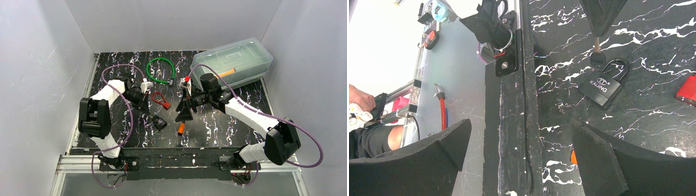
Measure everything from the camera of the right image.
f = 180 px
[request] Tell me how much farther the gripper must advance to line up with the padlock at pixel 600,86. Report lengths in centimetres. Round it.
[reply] 12
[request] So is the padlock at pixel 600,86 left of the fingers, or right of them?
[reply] right
